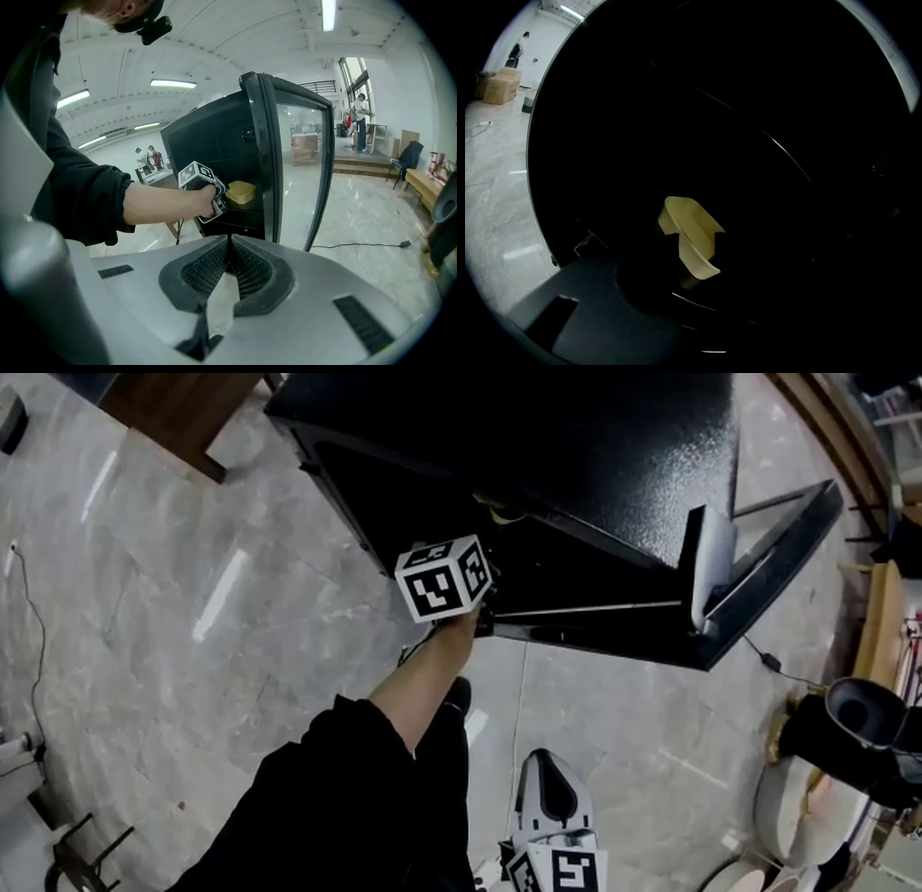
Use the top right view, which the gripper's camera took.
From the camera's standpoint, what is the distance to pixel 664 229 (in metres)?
0.176

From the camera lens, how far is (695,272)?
0.134 meters

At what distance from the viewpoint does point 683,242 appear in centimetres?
14.9

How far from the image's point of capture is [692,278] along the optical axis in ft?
0.453

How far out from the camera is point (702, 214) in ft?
0.811

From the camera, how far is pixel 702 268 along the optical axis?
12.8cm
